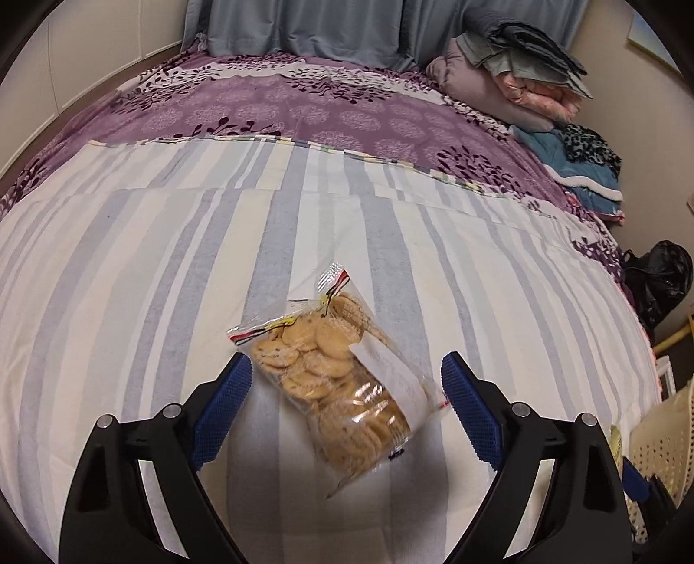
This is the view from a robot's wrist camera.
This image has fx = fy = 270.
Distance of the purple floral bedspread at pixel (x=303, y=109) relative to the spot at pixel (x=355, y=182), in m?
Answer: My estimate is 0.305 m.
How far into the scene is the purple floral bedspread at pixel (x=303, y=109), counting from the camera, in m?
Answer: Estimated at 0.494 m.
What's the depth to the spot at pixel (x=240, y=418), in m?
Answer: It's 0.121 m away.
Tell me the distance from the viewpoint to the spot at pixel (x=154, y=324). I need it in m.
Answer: Maybe 0.139 m.
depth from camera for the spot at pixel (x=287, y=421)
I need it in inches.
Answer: That's 4.9 in.
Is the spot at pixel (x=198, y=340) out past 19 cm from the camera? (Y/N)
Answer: N
